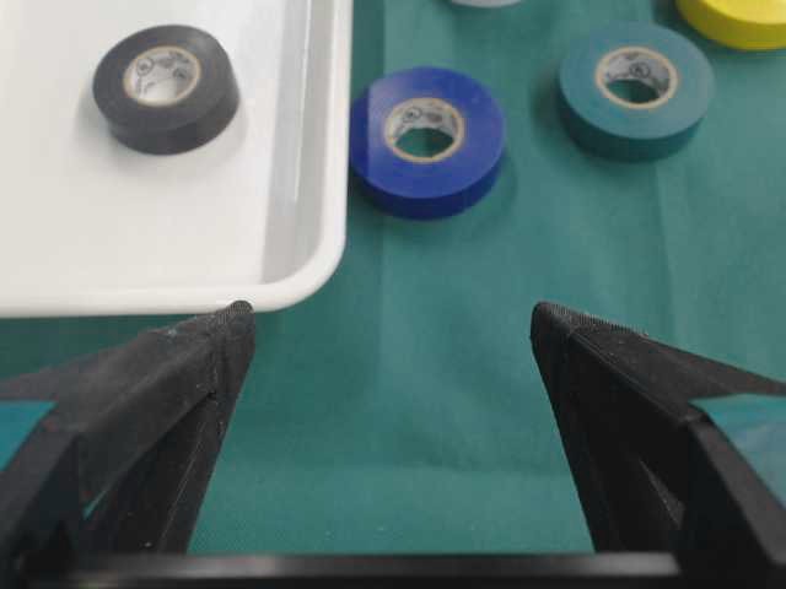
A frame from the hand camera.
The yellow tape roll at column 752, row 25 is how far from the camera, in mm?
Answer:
378 millimetres
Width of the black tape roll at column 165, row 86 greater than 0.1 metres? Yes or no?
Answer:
No
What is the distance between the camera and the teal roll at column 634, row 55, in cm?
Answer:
37.4 centimetres
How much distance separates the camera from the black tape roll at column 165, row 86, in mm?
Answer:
395 millimetres
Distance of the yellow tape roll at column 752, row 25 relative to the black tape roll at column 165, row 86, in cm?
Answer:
29.1 centimetres
